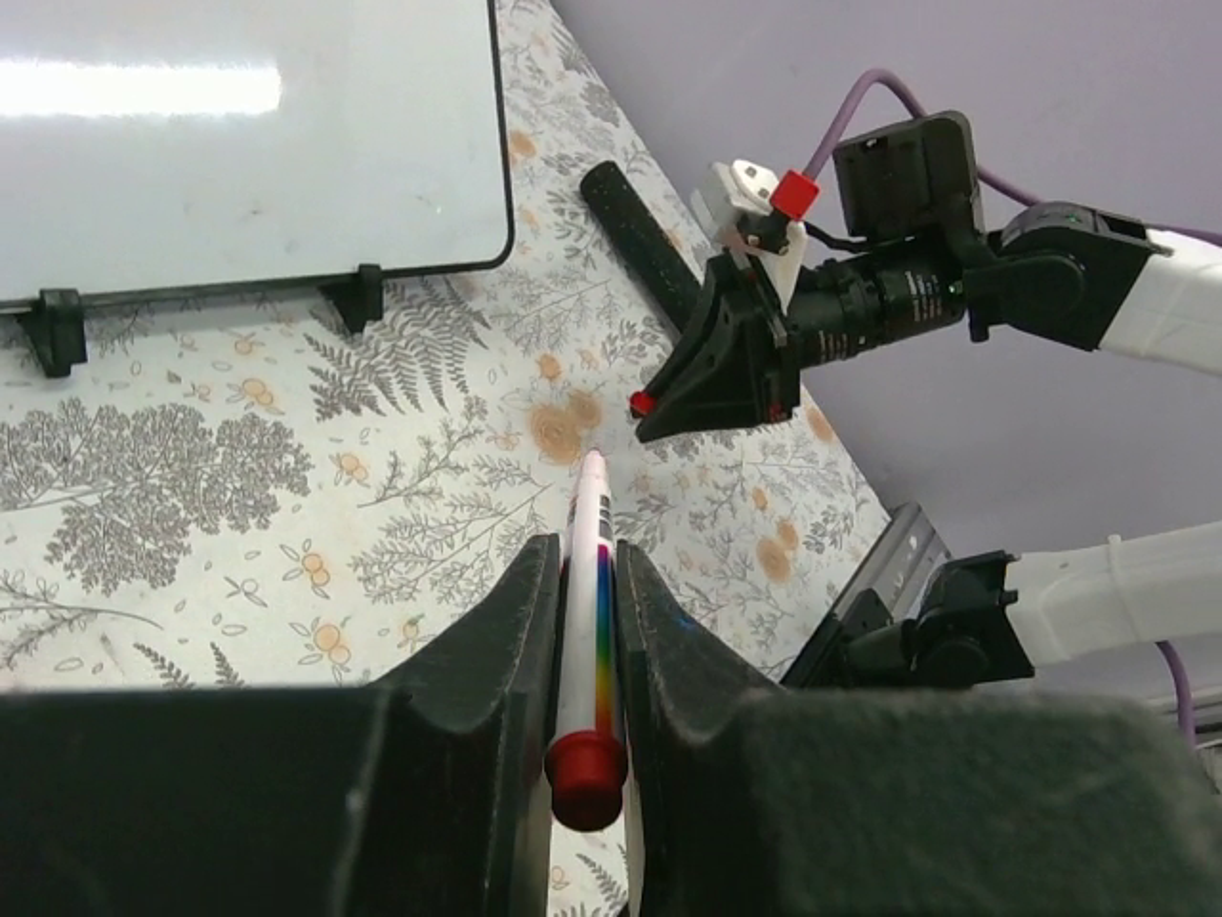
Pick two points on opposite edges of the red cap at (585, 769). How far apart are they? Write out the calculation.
Actual size ≈ 1.1 cm
Edges: (585, 730), (585, 830)
Size in pixels = 830 - 730 = 100 px
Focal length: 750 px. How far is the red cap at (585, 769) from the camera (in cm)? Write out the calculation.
Depth = focal length * actual size / size in pixels = 750 * 1.1 / 100 = 8.3 cm
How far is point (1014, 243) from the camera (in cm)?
38.7
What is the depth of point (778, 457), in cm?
68.4
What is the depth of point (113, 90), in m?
0.314
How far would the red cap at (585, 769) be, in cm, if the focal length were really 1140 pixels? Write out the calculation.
Depth = focal length * actual size / size in pixels = 1140 * 1.1 / 100 = 12.5 cm
